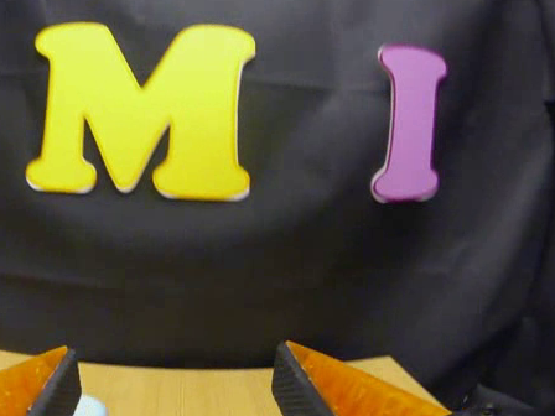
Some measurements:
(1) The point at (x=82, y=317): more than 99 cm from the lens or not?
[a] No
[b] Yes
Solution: a
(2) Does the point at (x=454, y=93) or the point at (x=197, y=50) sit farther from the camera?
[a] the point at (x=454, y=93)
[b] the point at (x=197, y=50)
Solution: a
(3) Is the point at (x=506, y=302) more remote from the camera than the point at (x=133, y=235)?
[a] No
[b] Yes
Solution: b
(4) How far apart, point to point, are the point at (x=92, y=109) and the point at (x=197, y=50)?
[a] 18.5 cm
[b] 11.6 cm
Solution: a
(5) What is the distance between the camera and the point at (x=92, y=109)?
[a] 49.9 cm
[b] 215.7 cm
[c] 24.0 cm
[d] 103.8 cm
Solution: a
